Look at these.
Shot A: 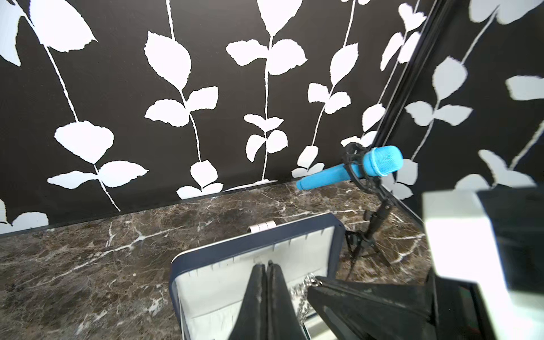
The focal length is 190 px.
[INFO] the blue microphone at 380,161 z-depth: 322mm.
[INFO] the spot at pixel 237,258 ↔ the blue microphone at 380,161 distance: 269mm.
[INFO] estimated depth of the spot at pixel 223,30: 395mm.
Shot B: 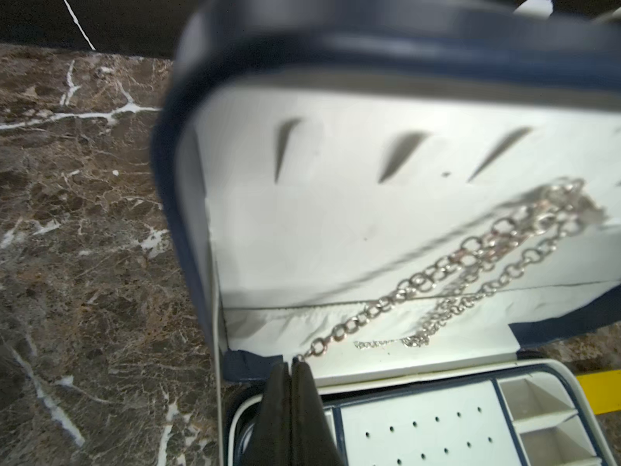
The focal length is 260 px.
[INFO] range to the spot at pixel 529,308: 195mm.
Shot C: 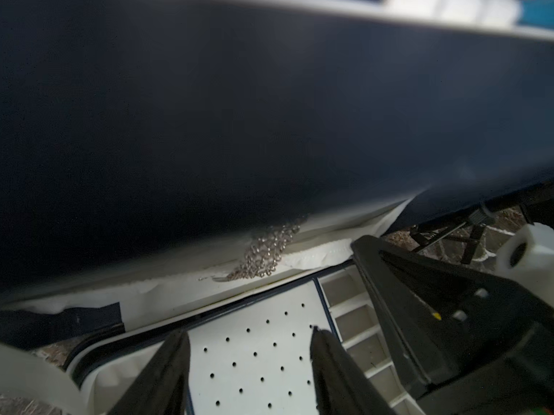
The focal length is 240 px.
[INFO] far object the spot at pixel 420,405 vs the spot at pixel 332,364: The spot at pixel 420,405.
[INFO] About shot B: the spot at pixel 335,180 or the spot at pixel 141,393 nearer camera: The spot at pixel 335,180.
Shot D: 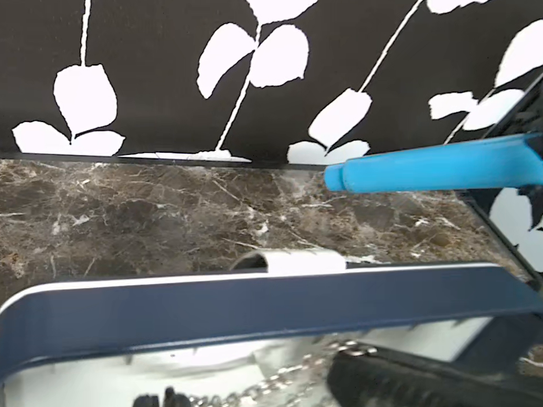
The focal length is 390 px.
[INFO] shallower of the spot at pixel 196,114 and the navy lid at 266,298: The navy lid at 266,298.
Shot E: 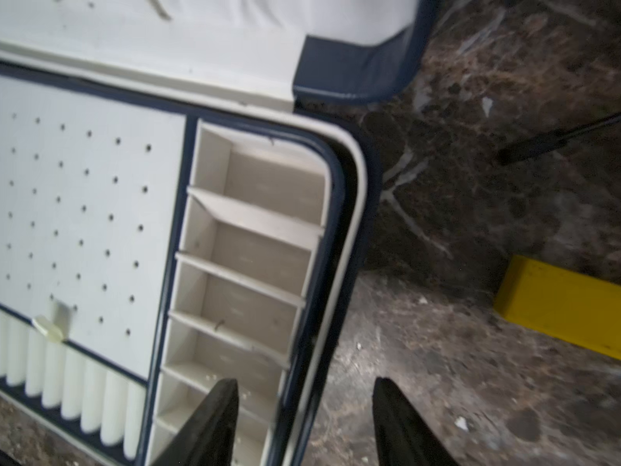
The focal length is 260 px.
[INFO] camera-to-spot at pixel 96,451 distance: 123mm.
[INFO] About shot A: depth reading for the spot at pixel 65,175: 448mm.
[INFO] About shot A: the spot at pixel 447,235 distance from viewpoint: 73mm.
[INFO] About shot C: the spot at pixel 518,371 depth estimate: 94mm.
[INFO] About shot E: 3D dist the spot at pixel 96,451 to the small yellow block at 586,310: 238mm.
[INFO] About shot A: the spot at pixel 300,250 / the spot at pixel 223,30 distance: 418mm.
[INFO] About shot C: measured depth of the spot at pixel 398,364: 128mm.
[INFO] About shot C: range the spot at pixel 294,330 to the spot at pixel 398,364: 70mm.
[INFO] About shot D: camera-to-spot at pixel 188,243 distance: 430mm.
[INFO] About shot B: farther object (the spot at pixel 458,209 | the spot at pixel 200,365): The spot at pixel 200,365.
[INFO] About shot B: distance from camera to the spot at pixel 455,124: 65mm.
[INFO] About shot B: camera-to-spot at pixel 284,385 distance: 79mm.
